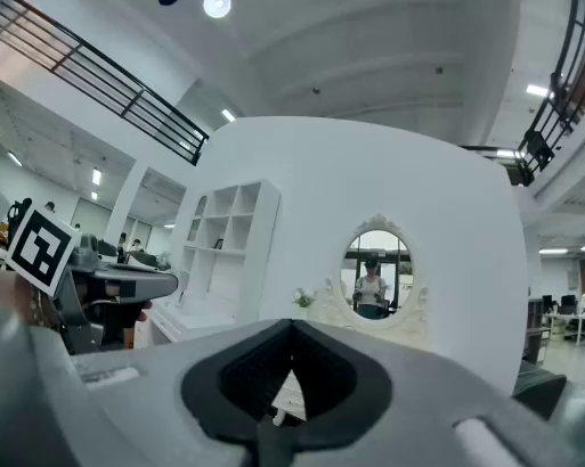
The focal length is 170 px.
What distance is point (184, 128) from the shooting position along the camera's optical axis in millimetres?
2889

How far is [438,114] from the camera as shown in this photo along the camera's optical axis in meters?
3.001

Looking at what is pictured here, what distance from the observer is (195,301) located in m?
1.123

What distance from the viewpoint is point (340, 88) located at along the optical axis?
3498 mm

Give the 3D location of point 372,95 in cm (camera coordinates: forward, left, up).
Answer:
(337.7, -197.9, 345.8)

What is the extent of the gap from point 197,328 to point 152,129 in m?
3.698

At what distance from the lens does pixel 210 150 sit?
2806 mm

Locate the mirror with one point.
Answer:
[376,275]

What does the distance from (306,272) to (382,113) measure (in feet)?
15.654

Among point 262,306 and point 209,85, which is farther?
point 209,85

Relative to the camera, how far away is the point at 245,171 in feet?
6.565

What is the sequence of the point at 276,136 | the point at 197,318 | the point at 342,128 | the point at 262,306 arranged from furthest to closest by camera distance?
the point at 276,136 → the point at 342,128 → the point at 262,306 → the point at 197,318

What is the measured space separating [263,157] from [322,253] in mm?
1369

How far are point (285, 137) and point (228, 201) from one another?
0.993 meters

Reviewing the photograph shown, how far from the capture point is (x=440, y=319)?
28.67 inches

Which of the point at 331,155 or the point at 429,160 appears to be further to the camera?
the point at 331,155

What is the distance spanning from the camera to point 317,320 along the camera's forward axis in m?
1.059

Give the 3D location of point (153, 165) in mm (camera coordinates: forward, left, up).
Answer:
(2313, 2320, 1131)
